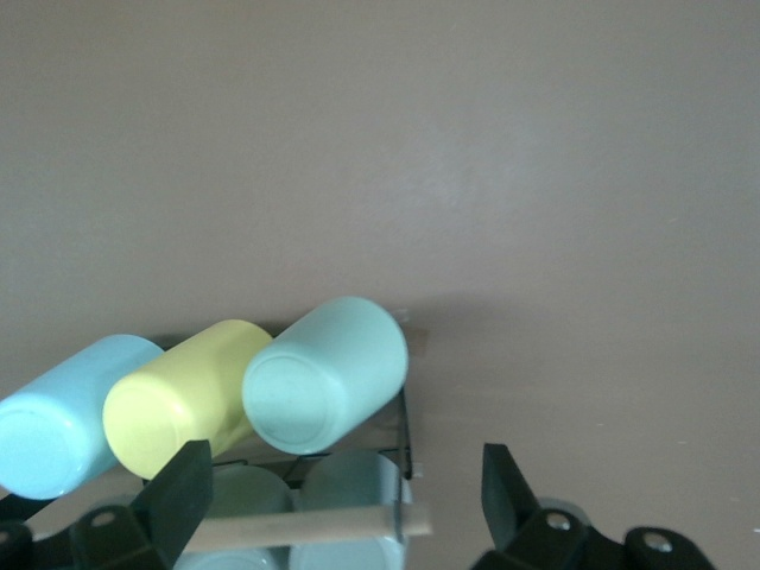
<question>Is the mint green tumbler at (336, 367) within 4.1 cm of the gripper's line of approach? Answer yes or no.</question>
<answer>Yes.</answer>
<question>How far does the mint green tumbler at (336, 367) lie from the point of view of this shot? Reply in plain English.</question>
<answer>Looking through the camera, the mint green tumbler at (336, 367) is about 22 cm away.</answer>
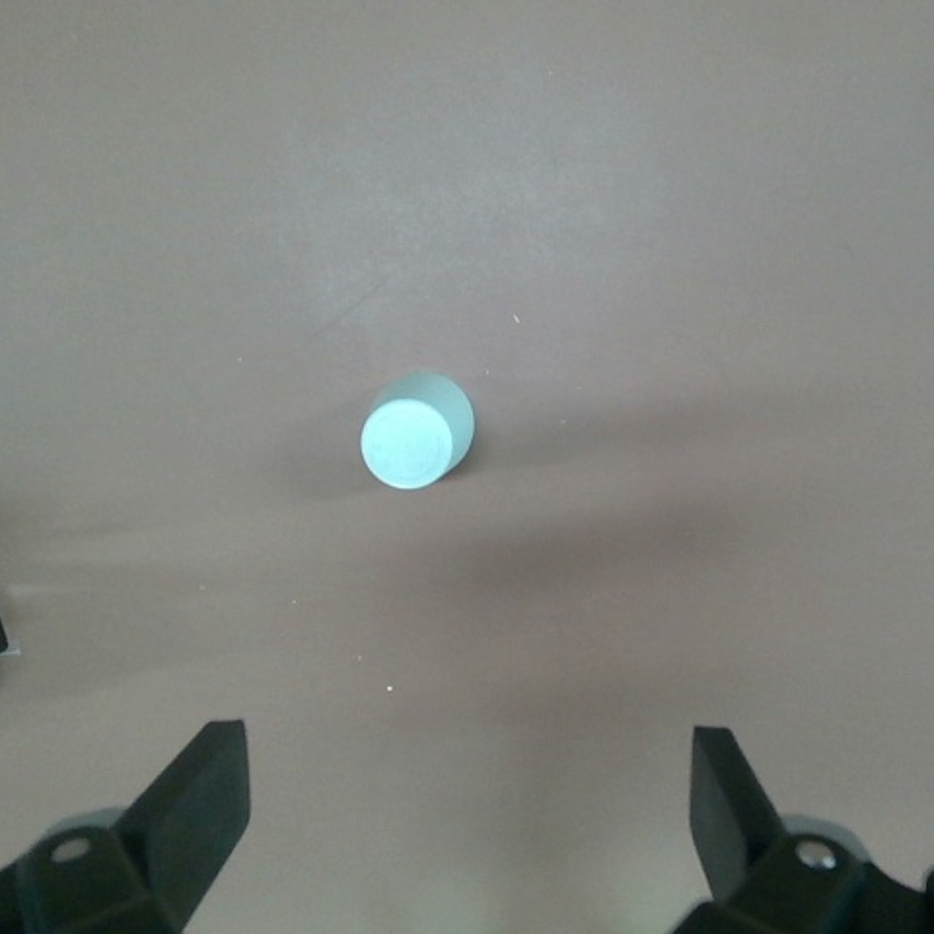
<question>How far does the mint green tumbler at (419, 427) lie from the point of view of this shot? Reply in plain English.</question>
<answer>Looking through the camera, the mint green tumbler at (419, 427) is about 46 cm away.</answer>
